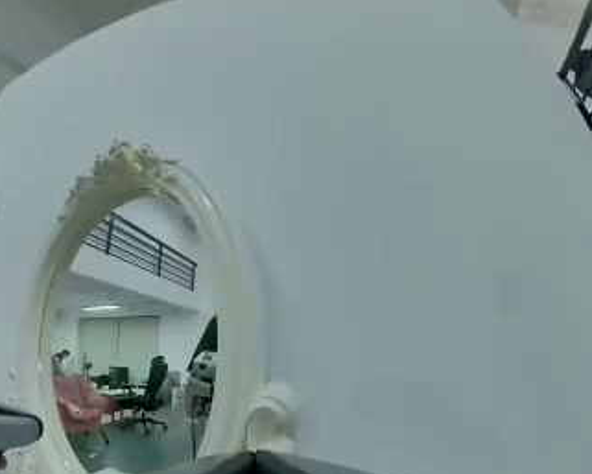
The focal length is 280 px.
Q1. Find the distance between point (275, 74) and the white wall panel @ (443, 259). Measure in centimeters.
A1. Close to 41.8 cm.

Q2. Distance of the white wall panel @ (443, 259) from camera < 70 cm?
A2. Yes

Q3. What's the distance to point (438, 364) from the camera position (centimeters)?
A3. Point (438, 364) sits about 28.1 cm away.

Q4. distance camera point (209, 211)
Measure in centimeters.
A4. Somewhere near 38.4 cm.

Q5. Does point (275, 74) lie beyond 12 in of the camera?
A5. Yes

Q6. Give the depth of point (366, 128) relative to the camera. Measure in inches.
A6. Its depth is about 16.6 in.

